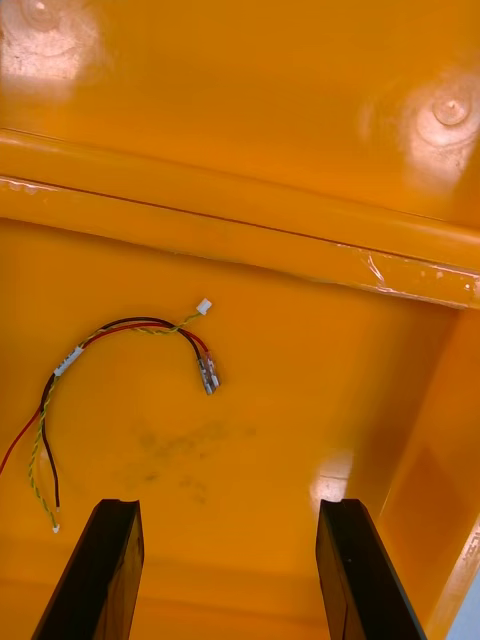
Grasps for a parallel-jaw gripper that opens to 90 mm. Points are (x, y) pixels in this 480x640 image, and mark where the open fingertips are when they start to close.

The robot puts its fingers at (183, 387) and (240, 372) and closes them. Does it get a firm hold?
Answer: Yes

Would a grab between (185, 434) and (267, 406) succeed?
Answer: No

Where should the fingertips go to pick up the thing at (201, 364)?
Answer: [[178, 384], [241, 361]]

